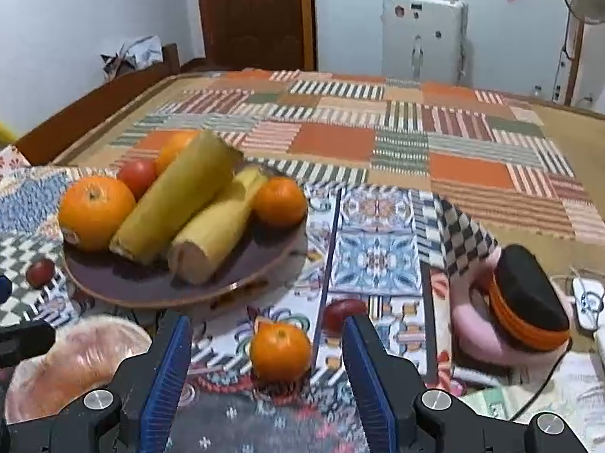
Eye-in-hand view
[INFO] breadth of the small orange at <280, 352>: 3.3 centimeters.
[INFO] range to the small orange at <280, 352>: 19.9 centimeters.
